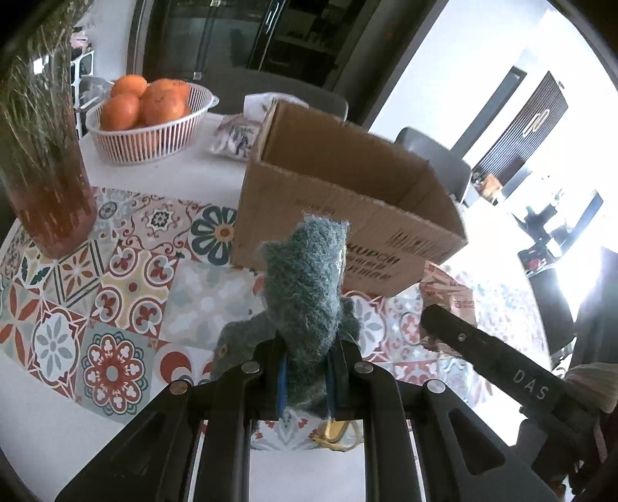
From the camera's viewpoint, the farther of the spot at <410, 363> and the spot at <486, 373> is the spot at <410, 363>.
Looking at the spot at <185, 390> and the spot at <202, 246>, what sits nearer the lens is the spot at <185, 390>.
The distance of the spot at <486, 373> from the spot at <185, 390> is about twelve centimetres.
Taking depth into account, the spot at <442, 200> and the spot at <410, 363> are twenty-two centimetres apart.
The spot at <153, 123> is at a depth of twenty-six centimetres.
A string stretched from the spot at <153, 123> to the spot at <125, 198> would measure twelve centimetres.
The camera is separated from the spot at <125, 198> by twenty-six centimetres.
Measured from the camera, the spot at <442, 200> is twenty-six centimetres away.
